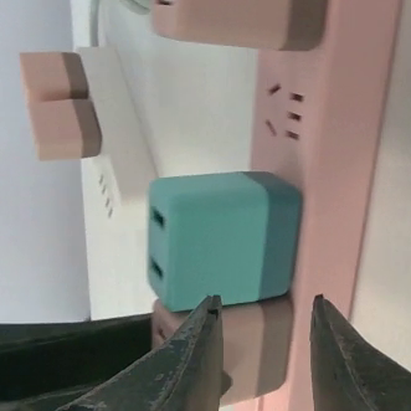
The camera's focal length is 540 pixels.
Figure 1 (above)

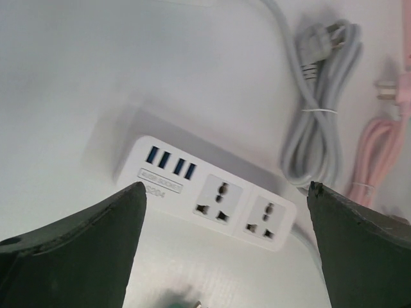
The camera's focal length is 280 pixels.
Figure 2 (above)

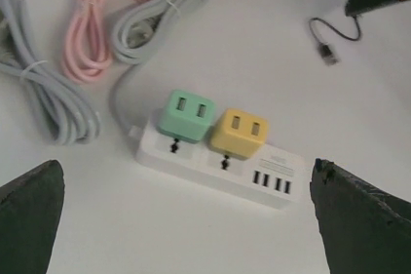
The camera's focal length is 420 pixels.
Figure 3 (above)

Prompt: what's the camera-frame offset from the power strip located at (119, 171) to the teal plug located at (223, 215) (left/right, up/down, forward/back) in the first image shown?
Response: right 9.5 centimeters; down 4.4 centimeters; back 22.1 centimeters

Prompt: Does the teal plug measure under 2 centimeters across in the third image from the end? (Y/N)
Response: N

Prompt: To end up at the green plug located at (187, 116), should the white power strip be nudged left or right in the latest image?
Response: left

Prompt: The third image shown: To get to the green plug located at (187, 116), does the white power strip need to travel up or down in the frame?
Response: up

